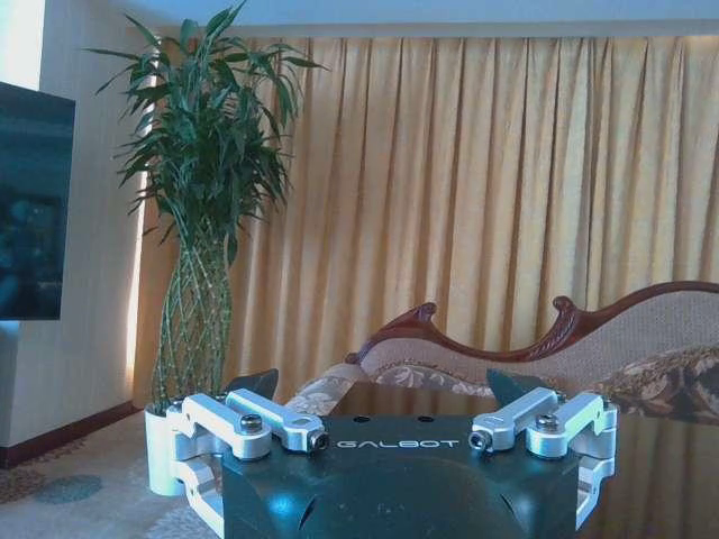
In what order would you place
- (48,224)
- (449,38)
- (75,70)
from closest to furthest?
(48,224)
(75,70)
(449,38)

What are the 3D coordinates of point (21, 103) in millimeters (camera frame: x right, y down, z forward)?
(-1374, -694, 1772)

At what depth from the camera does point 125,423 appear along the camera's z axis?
2552mm

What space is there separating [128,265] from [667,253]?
9.809 feet

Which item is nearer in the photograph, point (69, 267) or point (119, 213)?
point (69, 267)

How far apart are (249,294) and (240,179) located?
88.2cm

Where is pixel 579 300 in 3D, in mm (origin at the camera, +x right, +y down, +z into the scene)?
(1137, 131, 2305)

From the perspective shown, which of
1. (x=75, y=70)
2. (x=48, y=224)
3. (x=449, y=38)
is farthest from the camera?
(x=449, y=38)

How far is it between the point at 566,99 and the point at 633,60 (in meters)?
0.403

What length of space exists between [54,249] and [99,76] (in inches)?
40.78

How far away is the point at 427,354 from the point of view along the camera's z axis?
1.853 meters

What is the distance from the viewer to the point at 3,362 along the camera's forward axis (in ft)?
6.511

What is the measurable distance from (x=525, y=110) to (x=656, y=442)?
2.175 metres

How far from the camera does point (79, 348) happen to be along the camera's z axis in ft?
7.607

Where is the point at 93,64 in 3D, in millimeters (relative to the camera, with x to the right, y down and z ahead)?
(-1379, -1086, 2254)

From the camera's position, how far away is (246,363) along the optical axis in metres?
2.566

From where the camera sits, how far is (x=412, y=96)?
8.160ft

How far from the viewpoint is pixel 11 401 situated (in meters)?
1.984

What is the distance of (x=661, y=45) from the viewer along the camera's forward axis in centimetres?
230.2

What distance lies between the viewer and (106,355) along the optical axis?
2508 millimetres

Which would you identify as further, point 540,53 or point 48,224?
point 540,53

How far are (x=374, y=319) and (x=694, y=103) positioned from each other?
6.634 feet
